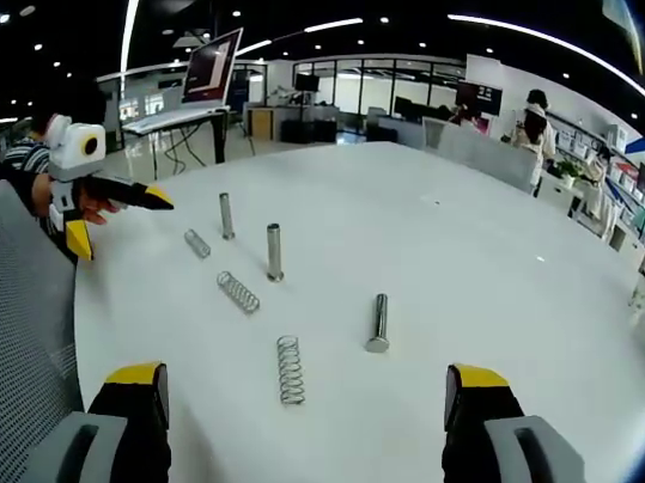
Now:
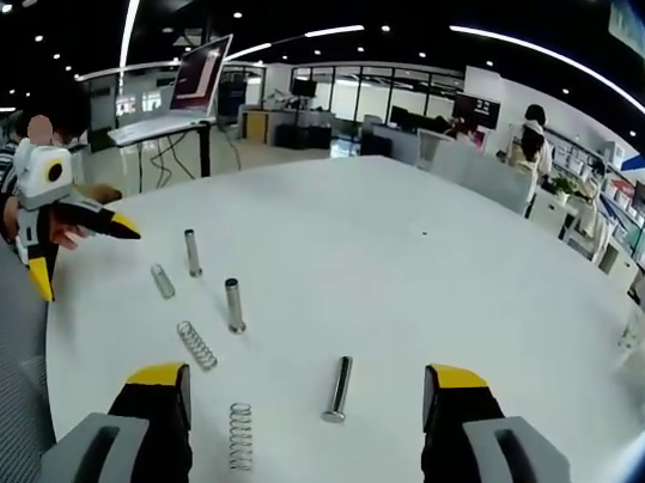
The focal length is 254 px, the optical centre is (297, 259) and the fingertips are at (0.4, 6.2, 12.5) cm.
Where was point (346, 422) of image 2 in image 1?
[389, 352]
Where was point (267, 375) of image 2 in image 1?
[309, 313]
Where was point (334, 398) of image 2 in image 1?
[375, 327]
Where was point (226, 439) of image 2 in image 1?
[276, 372]
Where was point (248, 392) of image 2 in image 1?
[293, 328]
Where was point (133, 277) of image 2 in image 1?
[166, 244]
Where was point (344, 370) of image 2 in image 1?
[381, 305]
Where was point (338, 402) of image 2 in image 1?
[380, 329]
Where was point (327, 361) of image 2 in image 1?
[363, 300]
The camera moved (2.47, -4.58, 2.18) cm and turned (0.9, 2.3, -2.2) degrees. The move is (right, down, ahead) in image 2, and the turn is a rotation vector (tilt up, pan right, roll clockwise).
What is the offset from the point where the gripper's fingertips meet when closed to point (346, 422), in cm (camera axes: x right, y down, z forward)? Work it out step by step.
Same point in image 1: (389, 352)
Lens distortion: too large to triangulate
Depth ≈ 15.9 cm
Right of the camera ≈ 3.6 cm
Down from the camera ≈ 12.2 cm
From the fingertips = (right, down, depth) - fingertips = (3.6, 12.2, 15.9) - (0.4, 6.2, 12.5) = (3.2, 6.0, 3.4) cm
Between the fingers? no
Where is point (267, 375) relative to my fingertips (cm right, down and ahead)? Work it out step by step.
Same point in image 1: (309, 313)
Lens distortion: too large to triangulate
Depth ≈ 19.1 cm
Right of the camera ≈ -2.5 cm
Down from the camera ≈ 9.6 cm
From the fingertips = (right, down, depth) - fingertips = (-2.5, 9.6, 19.1) - (0.4, 6.2, 12.5) = (-2.9, 3.4, 6.6) cm
Between the fingers? no
